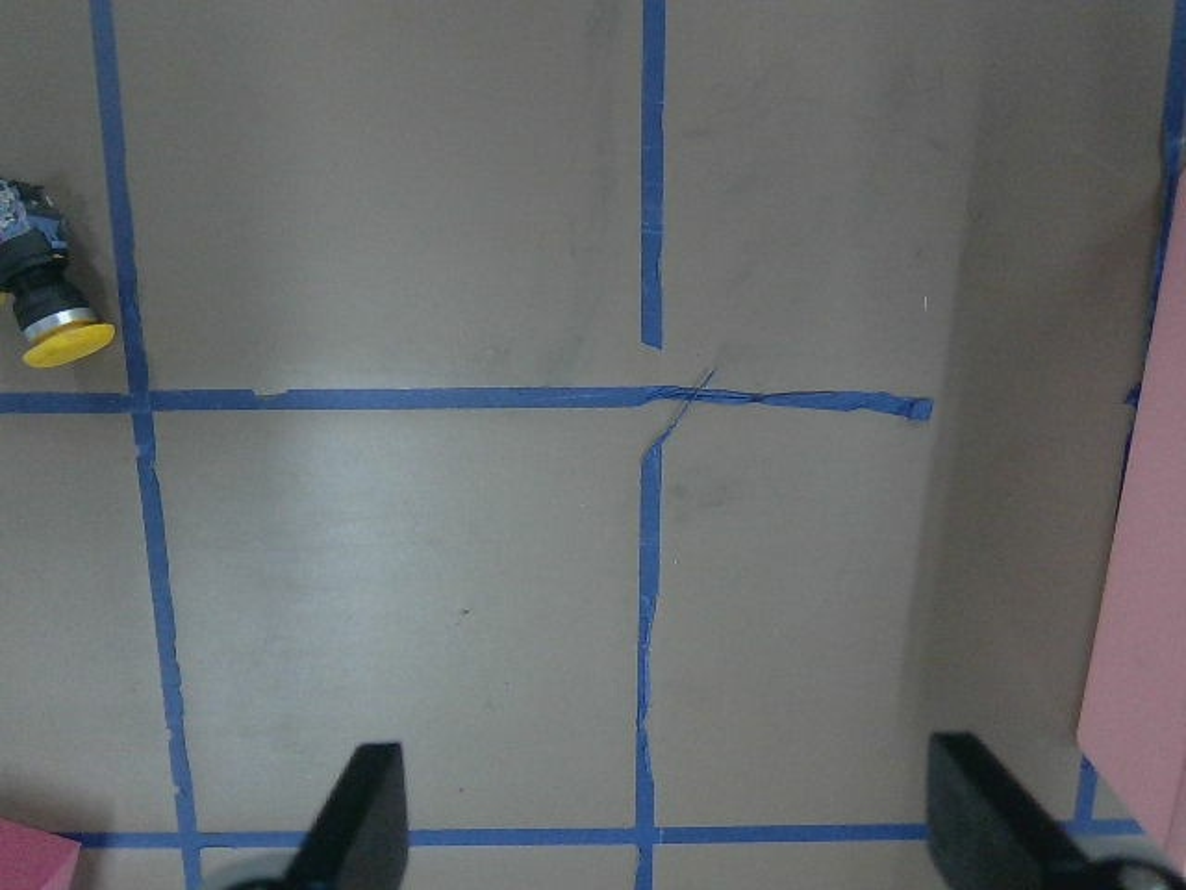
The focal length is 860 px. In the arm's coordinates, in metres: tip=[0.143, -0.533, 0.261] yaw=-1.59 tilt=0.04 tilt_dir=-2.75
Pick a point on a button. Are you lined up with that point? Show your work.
Button: at (45, 297)
Going straight down, the gripper lands at: (615, 489)
Offset right in the image: about -0.245 m
Offset up in the image: about 0.098 m
Image right, in the arm's axes = (cos(yaw), sin(yaw)) = (cos(-1.59), sin(-1.59)) = (-0.019, -1.000)
Image up, in the arm's axes = (-sin(yaw), cos(yaw)) = (1.000, -0.019)
Move = offset right * image right + offset up * image up = -0.245 * (-0.019, -1.000) + 0.098 * (1.000, -0.019) = (0.103, 0.243) m
Goal = tip + move = (0.143, -0.533) + (0.103, 0.243) = (0.246, -0.290) m
Distance to move = sqrt(0.103^2 + 0.243^2) = 0.264 m
Lined up (within 0.02 m)? 0.264 >= 0.02, so no
